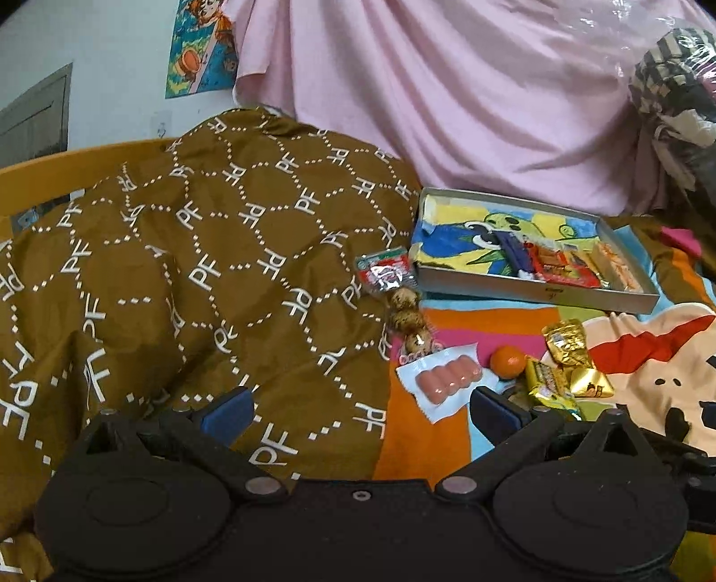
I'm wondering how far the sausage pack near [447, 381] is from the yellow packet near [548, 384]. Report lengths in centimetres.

About 9.7cm

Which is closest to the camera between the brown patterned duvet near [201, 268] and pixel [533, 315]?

The brown patterned duvet near [201, 268]

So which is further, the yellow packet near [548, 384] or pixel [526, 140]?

Pixel [526, 140]

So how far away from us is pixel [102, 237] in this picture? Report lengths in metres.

About 0.201m

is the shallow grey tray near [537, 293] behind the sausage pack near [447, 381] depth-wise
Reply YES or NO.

YES

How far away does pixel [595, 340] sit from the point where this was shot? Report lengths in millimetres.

About 329mm

